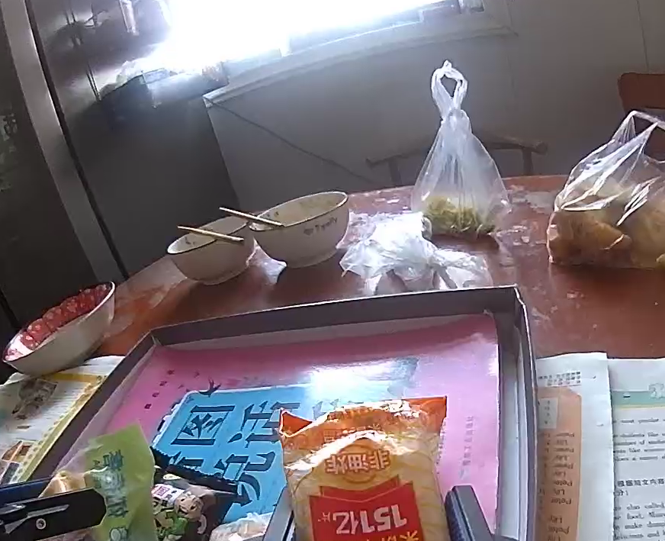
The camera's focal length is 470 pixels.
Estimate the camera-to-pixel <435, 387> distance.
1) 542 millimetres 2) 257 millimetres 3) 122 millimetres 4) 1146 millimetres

2

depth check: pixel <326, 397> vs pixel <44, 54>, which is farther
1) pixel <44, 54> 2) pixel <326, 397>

1

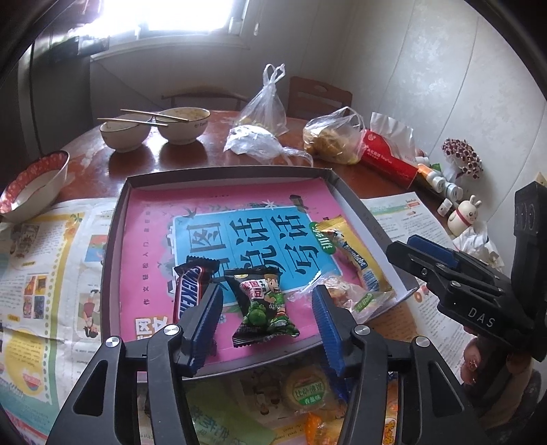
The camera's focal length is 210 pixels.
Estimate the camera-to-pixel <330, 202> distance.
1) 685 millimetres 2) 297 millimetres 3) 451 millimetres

2

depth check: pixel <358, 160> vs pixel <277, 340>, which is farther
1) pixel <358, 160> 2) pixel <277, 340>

1

